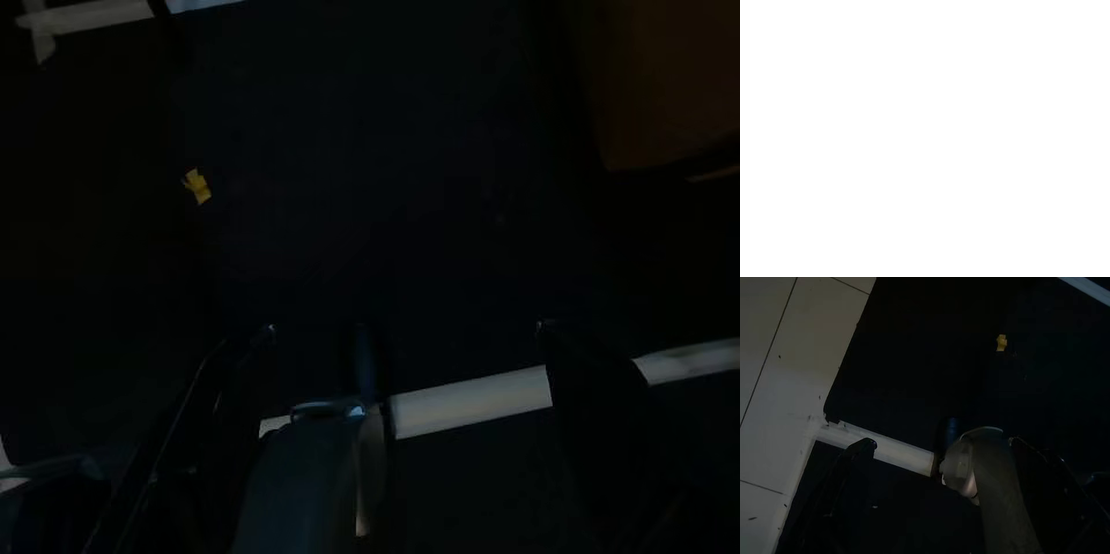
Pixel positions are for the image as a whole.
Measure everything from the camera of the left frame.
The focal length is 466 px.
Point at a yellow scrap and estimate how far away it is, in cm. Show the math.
Location: (196, 185)
Edge pixels: (186, 172), (208, 200)
Apparent size = sqrt((208 - 186)^2 + (200 - 172)^2) = 36 px
Physical size ≈ 4.9 cm
Depth = focal length * physical size / apparent size = 466 * 4.9 / 36 = 63.4 cm
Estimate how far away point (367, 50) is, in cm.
64.9
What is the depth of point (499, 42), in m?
0.649
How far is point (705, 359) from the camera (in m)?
0.654
